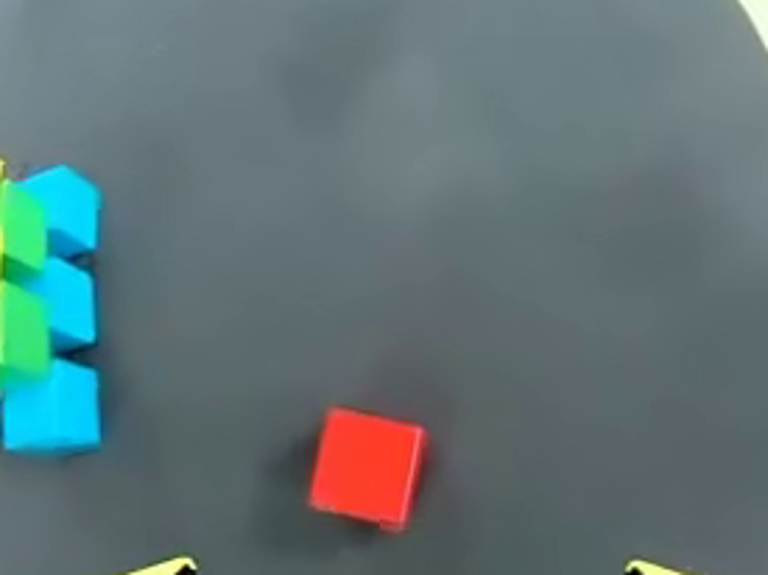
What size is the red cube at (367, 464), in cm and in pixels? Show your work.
True size ≈ 3.2 cm
Endpoints: (355, 519), (378, 418)
Size in the image = sqrt((378 - 355)^2 + (519 - 418)^2) = 104 px
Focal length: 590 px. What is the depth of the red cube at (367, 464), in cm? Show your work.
Depth = focal length * true size / size in the image = 590 * 3.2 / 104 = 18.2 cm
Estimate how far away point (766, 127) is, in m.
0.221
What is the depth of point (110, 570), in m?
0.204
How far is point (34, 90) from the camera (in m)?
0.255
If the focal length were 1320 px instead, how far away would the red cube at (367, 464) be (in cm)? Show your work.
Depth = focal length * true size / size in the image = 1320 * 3.2 / 104 = 40.6 cm
